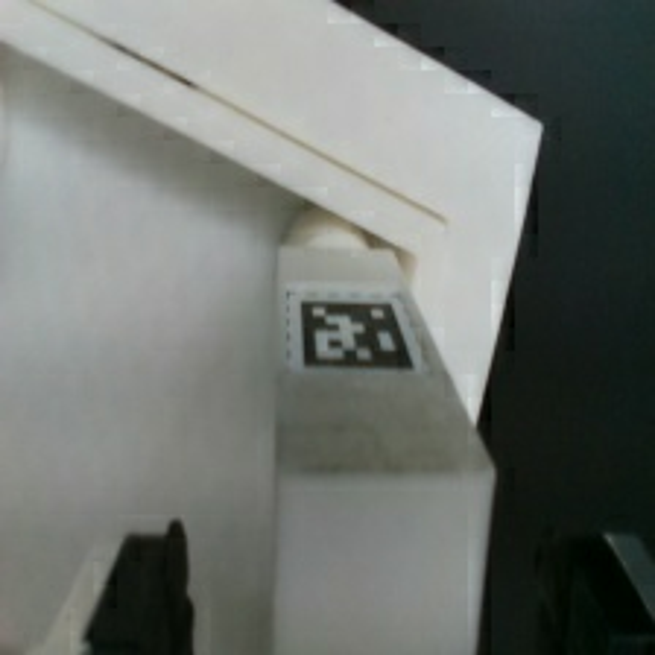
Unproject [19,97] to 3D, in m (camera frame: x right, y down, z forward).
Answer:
(-0.091, -0.037, 0.134)

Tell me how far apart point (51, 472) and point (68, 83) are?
0.237 ft

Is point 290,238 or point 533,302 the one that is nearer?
point 290,238

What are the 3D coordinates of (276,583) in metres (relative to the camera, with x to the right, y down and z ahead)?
(-0.008, 0.020, 0.063)

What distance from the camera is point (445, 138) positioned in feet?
0.40

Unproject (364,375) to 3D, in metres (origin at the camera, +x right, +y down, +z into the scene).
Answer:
(0.005, 0.005, 0.079)

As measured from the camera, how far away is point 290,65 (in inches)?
4.48

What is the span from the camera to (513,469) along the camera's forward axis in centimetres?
17.3

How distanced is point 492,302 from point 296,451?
8.3 cm

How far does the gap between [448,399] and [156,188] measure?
0.10m

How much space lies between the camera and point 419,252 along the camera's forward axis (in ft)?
0.41

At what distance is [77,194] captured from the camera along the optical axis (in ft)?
0.46

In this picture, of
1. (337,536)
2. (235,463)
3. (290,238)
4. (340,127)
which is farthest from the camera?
(235,463)

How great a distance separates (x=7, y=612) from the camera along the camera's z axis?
0.16m

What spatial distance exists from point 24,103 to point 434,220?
0.390 feet

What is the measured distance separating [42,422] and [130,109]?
0.216ft

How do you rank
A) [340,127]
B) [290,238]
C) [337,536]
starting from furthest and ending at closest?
[290,238], [340,127], [337,536]

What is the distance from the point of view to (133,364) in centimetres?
15.1

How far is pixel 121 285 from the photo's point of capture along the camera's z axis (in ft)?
0.48

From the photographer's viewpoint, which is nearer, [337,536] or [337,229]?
[337,536]

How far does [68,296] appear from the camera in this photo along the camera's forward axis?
0.476 feet

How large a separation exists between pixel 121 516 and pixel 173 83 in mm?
92

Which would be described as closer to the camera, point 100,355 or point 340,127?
point 340,127
